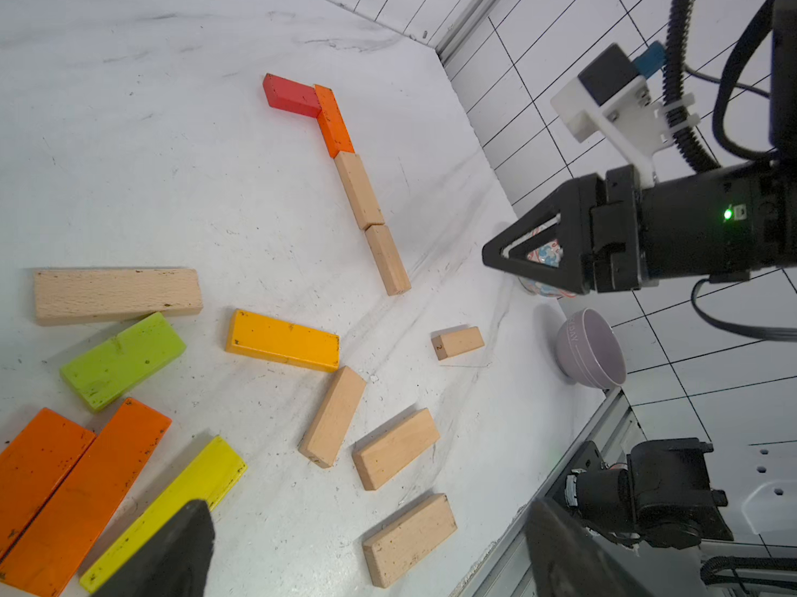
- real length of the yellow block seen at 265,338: 4 in.
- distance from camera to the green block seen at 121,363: 9 in.
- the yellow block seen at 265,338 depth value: 11 in.
